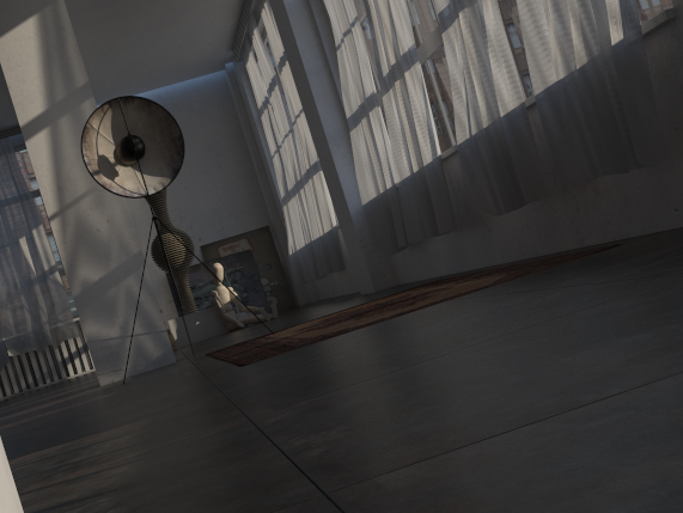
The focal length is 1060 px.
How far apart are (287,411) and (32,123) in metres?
6.12

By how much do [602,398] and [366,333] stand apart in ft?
9.34

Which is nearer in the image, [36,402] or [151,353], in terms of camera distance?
[151,353]

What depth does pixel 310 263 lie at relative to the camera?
45.9 feet

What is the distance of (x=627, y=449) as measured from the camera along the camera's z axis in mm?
1023

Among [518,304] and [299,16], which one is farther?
[299,16]

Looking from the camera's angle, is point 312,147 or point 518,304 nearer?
point 518,304

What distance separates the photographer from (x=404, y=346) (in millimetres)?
2980

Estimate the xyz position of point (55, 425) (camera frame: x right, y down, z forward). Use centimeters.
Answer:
(-122, 72, 447)

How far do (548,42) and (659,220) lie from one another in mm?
997

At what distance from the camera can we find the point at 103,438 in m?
3.02

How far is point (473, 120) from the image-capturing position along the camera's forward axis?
6247mm

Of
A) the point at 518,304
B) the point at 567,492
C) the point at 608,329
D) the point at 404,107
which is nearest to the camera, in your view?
the point at 567,492

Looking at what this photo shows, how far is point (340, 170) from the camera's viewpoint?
33.7 ft

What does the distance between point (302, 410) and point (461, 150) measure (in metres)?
4.54

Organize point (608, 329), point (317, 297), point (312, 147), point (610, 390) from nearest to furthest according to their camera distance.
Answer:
1. point (610, 390)
2. point (608, 329)
3. point (312, 147)
4. point (317, 297)

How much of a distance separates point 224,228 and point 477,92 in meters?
11.2

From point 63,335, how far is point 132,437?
1311 centimetres

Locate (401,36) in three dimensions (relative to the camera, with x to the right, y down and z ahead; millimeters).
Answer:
(416, -1547, 7503)

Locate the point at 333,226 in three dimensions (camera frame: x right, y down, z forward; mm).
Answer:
(-100, -346, 12300)

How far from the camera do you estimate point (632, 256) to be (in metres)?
3.80

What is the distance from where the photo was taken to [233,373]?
4187 mm

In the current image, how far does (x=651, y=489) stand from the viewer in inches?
34.0
